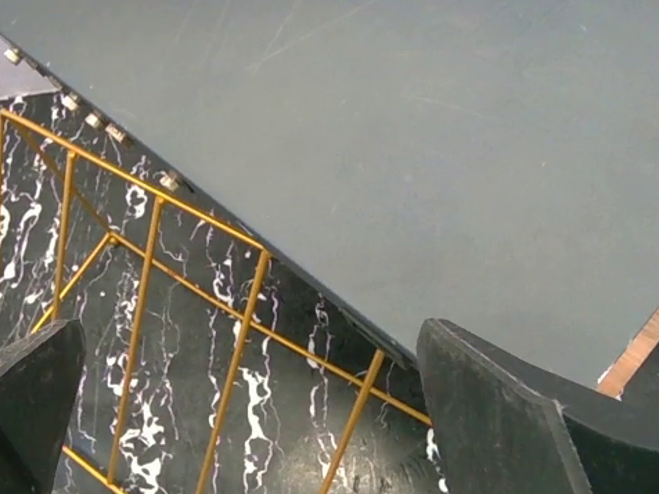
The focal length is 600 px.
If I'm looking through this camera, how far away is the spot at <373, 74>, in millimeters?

268

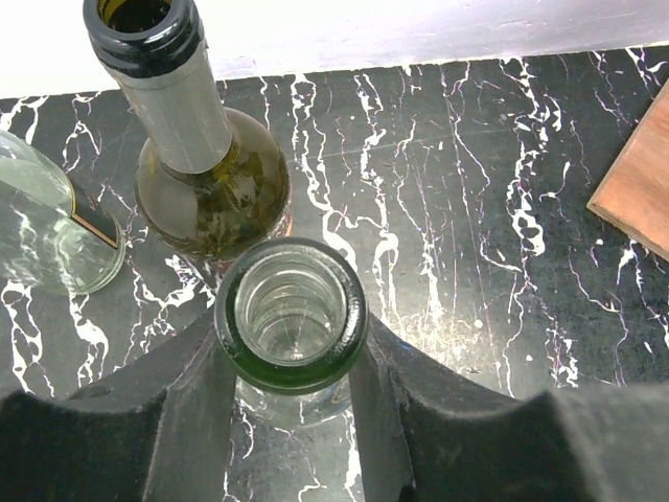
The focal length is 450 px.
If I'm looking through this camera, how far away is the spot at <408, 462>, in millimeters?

69

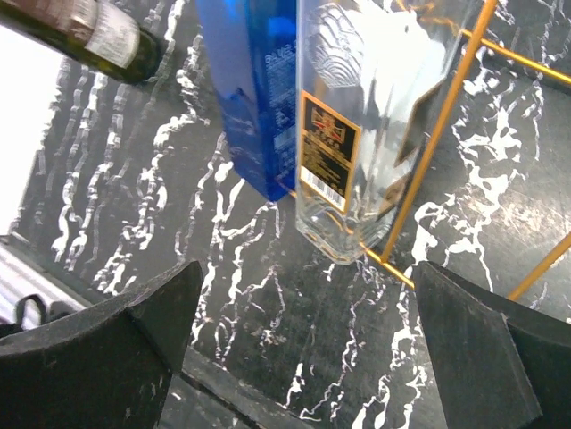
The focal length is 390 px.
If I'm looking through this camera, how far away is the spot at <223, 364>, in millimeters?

388

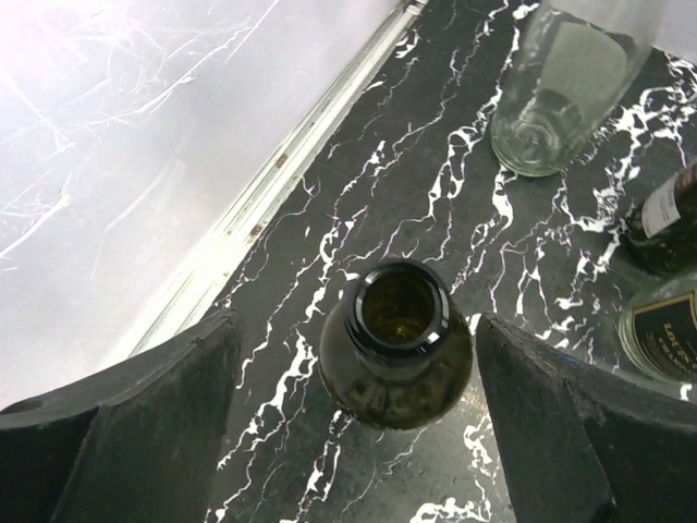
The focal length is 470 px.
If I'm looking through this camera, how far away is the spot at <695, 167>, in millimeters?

310

